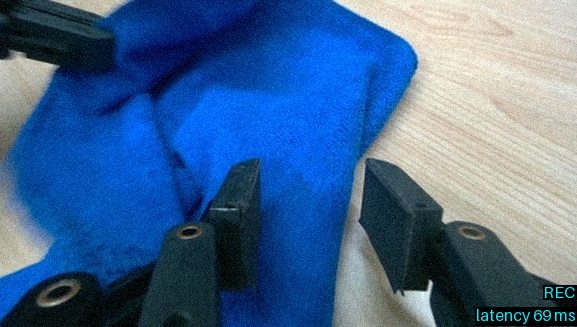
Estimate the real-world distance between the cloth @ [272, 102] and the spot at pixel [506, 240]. 11.9 centimetres
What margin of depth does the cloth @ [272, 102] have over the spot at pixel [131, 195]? 3.2 centimetres
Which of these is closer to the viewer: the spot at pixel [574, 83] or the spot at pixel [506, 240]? the spot at pixel [506, 240]
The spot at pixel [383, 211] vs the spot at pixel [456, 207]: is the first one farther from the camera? no
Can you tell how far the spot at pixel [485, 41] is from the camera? 16.7 centimetres
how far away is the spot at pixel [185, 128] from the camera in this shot 16.4 centimetres
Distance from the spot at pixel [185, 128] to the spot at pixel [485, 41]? 17.6 centimetres
